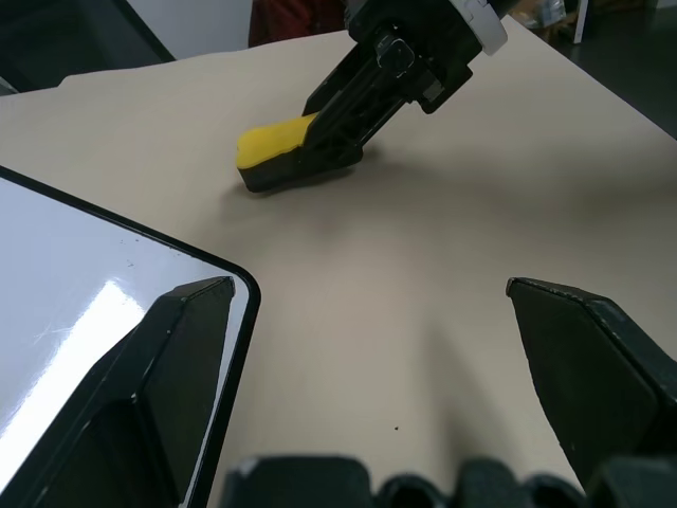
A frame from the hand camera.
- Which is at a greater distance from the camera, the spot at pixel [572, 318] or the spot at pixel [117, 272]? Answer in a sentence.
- The spot at pixel [117, 272] lies farther out.
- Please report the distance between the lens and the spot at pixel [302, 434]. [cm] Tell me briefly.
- Around 12.8 centimeters.
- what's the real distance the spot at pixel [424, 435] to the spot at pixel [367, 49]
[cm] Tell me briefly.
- Close to 17.1 centimeters.
